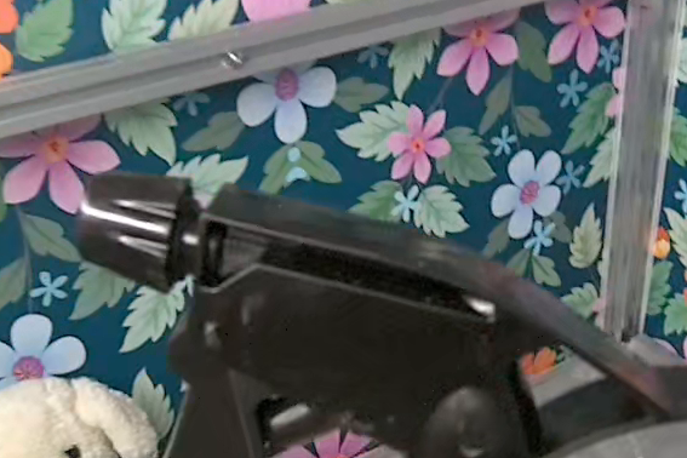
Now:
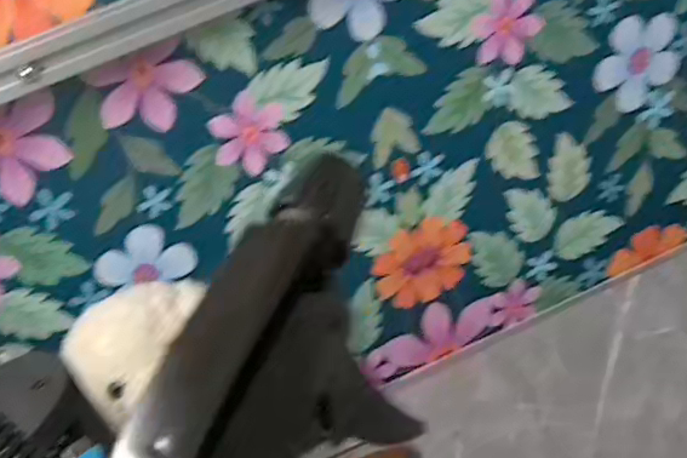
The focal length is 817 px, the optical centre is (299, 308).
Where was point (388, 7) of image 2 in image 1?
[312, 113]
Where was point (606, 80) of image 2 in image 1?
[500, 206]
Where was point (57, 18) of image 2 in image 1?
out of view
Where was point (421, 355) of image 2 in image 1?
out of view
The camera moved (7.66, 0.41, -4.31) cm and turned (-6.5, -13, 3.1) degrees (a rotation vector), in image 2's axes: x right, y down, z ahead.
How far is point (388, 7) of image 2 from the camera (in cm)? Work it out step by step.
Match in image 1: (312, 113)
Lens distortion: small, but non-square pixels can throw off triangulation
Estimated depth ≈ 67.8 cm
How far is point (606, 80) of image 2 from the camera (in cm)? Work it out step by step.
Match in image 1: (500, 206)
Lens distortion: small, but non-square pixels can throw off triangulation
Estimated depth ≈ 77.2 cm
